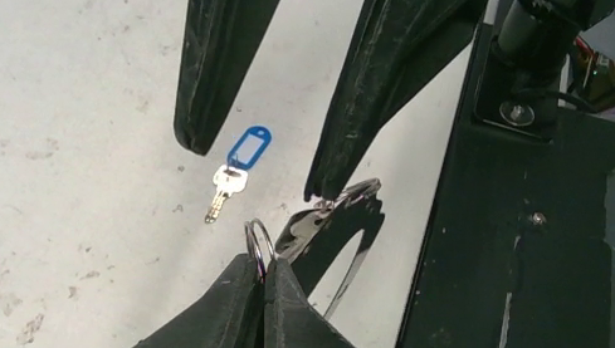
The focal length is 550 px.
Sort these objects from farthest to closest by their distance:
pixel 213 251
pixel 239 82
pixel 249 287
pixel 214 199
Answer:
pixel 214 199
pixel 213 251
pixel 239 82
pixel 249 287

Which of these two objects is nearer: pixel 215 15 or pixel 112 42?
pixel 215 15

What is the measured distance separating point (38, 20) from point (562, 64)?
1.608 feet

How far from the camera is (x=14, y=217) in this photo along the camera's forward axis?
38.6 centimetres

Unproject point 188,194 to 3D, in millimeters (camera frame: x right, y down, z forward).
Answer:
(-92, 16, 412)

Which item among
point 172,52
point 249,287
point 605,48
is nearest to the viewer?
point 249,287

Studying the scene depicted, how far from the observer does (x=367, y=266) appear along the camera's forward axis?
390mm

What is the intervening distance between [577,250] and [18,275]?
405 mm

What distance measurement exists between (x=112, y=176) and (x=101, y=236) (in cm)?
5.4

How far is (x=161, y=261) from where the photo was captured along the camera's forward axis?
0.376 m

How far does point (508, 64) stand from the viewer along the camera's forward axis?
0.511 meters

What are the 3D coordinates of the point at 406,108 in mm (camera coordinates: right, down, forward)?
(86, -57, 487)

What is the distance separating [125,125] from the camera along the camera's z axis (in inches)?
17.59

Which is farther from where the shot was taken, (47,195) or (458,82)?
(458,82)

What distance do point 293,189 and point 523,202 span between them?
18.2cm

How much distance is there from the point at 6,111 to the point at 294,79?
0.808 ft

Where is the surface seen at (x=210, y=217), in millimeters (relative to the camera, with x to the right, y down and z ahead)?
(-72, 33, 400)

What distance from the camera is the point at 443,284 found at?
386mm

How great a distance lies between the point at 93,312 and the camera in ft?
1.146

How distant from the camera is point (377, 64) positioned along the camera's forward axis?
12.6cm

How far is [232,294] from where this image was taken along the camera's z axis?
10.8 cm

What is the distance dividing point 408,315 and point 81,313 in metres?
0.220

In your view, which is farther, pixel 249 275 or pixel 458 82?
pixel 458 82
